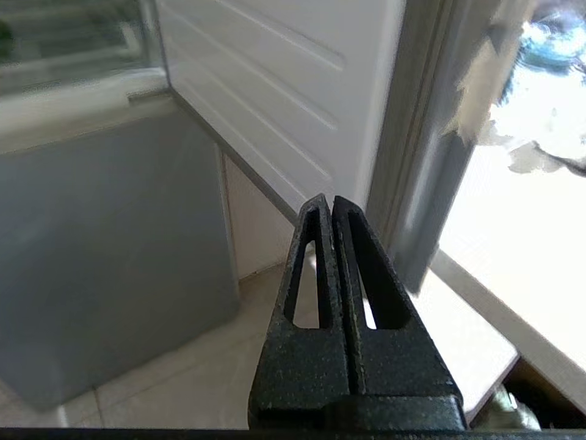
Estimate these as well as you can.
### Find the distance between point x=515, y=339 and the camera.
381 mm

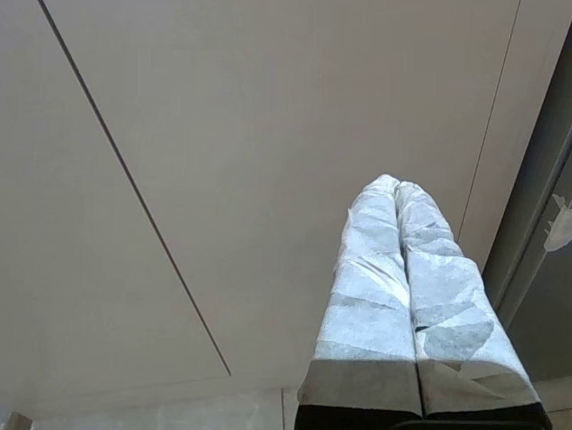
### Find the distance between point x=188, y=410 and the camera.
1154 mm

